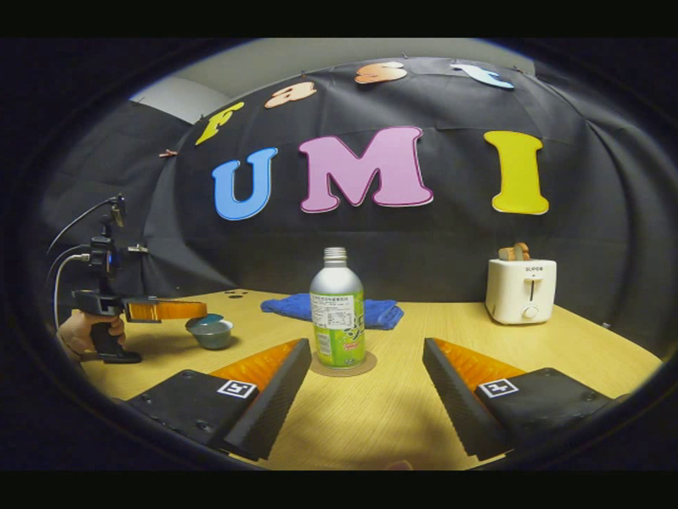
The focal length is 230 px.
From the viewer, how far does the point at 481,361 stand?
94 mm

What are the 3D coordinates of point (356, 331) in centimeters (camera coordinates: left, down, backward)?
(-1.9, 10.2, -25.1)

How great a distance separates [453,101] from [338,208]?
516mm

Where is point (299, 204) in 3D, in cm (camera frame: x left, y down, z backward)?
(12.1, -16.8, -65.3)

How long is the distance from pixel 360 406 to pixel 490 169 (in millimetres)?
633

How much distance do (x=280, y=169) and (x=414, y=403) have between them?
730 mm

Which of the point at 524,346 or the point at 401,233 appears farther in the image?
the point at 401,233

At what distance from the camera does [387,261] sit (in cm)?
58.9

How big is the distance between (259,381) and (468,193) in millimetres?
598

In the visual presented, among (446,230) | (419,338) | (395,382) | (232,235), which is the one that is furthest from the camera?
(232,235)

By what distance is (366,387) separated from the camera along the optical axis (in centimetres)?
20.4

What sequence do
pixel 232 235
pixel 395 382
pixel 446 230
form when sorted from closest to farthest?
pixel 395 382 → pixel 446 230 → pixel 232 235

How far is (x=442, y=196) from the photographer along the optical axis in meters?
0.514

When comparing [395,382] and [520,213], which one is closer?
[395,382]

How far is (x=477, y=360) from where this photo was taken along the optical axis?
0.316ft

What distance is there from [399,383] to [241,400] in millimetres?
199

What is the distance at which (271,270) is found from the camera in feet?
2.346

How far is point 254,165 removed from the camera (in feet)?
2.242

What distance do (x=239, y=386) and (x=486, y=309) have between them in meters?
0.542

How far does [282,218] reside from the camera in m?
0.675

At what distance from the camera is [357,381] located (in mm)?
219

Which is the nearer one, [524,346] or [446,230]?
[524,346]

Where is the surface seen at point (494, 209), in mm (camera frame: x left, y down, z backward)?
(-394, -136, -470)
